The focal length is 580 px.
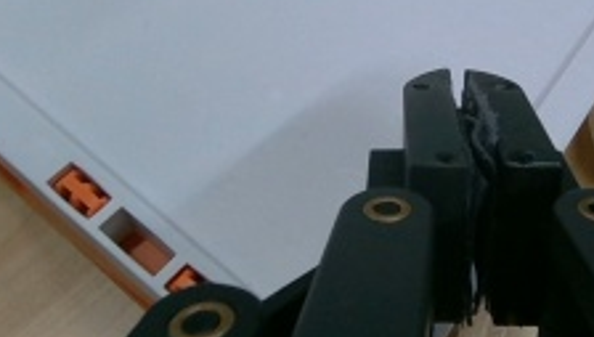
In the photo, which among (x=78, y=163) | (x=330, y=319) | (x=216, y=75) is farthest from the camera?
(x=216, y=75)

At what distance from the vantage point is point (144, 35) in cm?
13.2

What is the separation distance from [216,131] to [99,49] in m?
0.03

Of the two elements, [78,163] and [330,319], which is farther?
[78,163]

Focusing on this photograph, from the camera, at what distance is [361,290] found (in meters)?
0.06

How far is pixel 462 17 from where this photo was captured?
147 millimetres

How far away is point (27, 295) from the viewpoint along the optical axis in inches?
10.47

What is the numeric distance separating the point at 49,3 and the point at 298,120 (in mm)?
58

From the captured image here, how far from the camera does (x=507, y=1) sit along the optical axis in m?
0.15

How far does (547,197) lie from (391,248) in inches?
1.00

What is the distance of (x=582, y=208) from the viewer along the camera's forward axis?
0.07 meters

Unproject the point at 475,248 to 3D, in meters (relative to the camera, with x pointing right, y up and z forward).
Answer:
(0.027, -0.012, 0.086)

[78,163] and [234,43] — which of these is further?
[234,43]

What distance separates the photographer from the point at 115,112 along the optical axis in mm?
122

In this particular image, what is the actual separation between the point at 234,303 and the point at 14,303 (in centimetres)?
23.0

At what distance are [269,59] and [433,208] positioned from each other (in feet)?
0.24

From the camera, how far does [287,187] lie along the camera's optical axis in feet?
0.41

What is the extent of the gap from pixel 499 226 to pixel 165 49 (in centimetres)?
8.6

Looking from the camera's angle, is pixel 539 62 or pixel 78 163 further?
pixel 539 62

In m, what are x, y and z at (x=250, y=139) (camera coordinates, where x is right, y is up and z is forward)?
(-0.009, 0.006, 0.127)

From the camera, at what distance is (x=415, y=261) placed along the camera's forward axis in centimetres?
6.5

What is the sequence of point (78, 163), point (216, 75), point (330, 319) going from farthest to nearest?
point (216, 75), point (78, 163), point (330, 319)

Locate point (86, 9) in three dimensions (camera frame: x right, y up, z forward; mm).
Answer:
(-45, 35, 132)
